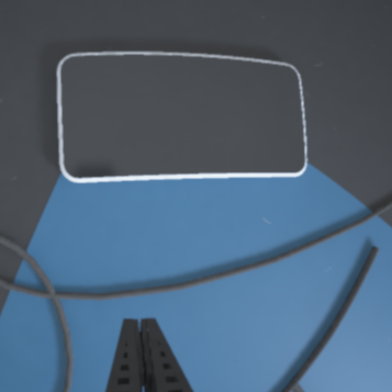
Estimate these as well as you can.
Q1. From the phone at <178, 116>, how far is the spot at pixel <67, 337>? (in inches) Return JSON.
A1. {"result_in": 5.9}

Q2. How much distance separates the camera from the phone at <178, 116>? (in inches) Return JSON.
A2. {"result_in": 7.6}

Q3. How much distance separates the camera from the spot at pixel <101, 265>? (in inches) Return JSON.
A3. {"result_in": 7.5}

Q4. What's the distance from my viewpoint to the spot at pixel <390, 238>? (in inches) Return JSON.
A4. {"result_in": 10.4}

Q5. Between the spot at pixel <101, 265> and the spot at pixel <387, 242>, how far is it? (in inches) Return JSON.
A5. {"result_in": 9.3}

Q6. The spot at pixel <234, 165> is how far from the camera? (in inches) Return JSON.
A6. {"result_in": 8.1}

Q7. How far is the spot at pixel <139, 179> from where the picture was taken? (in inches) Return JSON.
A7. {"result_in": 7.5}

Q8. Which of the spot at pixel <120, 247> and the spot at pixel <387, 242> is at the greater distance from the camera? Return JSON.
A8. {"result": "spot at pixel <387, 242>"}

